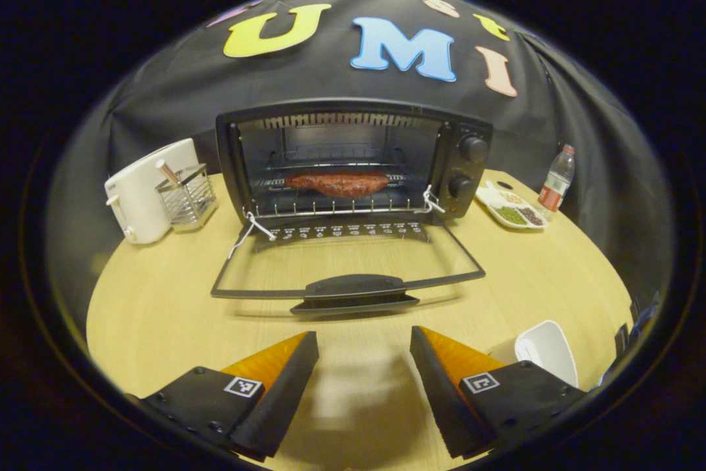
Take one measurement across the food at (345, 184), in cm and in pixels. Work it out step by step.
Real size ~ 12.9 cm
Endpoints: (284, 183), (386, 186)
Size in pixels = sqrt((386 - 284)**2 + (186 - 183)**2) = 102 px
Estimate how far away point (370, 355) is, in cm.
16.3
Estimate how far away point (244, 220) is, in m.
0.269
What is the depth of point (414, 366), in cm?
15.2
